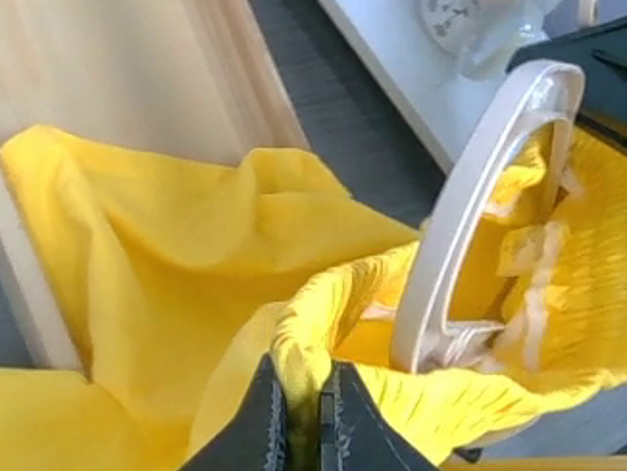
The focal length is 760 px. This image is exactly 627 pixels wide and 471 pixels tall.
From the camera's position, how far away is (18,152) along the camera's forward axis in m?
0.49

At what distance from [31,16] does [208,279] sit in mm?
233

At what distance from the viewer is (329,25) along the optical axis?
2.271 feet

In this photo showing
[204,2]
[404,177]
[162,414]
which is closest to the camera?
[162,414]

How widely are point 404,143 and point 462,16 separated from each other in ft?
0.41

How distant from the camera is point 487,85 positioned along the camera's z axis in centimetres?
67.9

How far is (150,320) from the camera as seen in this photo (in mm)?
497

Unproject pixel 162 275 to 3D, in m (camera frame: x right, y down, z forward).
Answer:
(-0.103, 0.028, 0.520)

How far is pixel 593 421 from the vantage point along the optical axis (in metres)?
0.72

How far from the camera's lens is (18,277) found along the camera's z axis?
0.46 m

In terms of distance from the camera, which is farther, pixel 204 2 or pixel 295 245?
pixel 204 2

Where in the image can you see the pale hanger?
(441,245)

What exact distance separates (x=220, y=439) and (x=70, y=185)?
416 mm

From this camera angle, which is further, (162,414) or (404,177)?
(404,177)

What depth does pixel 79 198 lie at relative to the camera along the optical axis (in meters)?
0.48

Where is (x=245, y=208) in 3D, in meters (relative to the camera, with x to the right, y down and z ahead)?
(-0.048, -0.018, 0.534)

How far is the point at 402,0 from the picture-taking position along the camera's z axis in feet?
2.16

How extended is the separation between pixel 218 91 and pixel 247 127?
0.04 meters
